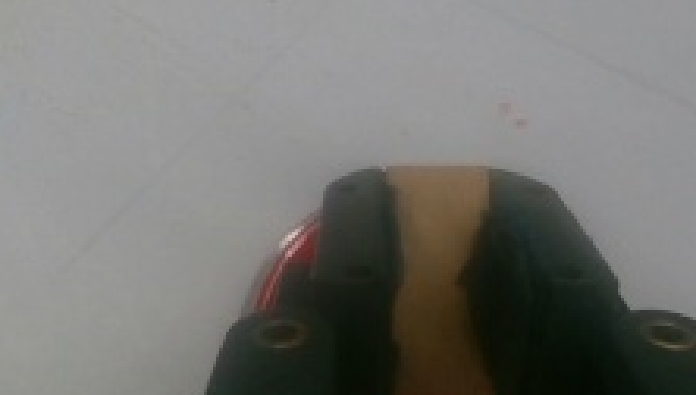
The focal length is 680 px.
which is nearer, the point at (672,221) or the point at (443,236) the point at (443,236)
Point to a tan wooden stamp. (437,289)
At what distance from the camera does the point at (195,195) appear? Roughly is fine. around 17 centimetres
